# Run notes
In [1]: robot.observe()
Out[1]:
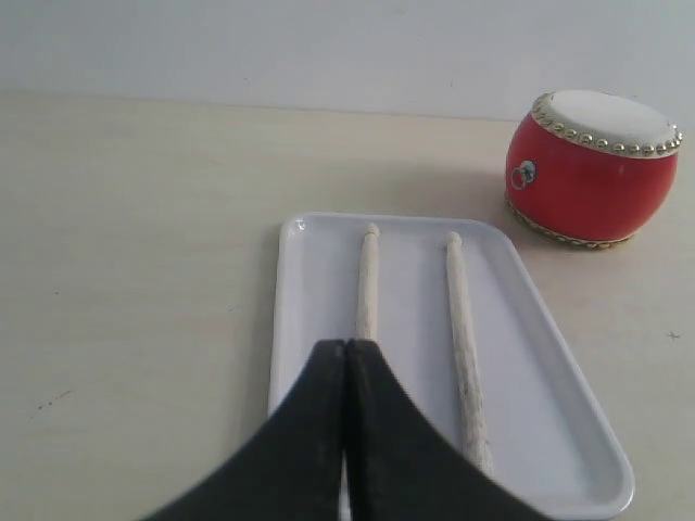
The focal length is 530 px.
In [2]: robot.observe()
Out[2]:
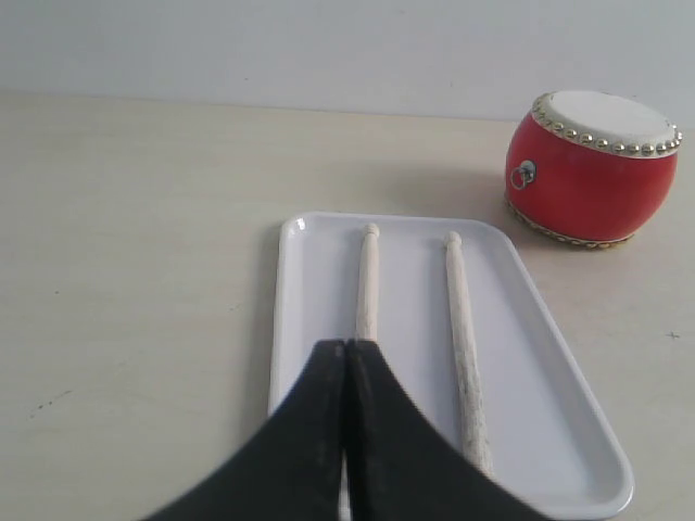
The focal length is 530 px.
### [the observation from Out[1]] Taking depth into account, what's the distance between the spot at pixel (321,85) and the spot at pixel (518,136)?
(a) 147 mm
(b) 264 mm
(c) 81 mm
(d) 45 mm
b

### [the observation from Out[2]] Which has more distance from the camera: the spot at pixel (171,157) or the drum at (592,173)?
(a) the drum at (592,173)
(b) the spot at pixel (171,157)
b

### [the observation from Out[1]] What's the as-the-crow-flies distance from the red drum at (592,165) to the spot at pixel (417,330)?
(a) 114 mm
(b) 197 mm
b

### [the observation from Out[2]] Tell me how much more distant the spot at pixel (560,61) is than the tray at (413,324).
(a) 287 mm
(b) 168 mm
a

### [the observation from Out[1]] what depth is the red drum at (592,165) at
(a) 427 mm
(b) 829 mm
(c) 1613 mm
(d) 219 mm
a

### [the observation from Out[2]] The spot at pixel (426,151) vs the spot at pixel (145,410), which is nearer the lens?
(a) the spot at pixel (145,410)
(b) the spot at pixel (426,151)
a

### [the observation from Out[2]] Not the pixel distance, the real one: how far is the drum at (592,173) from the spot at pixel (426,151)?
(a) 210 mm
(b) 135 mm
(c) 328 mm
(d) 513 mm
a

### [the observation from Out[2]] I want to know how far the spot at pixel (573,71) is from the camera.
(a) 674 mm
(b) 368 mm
a

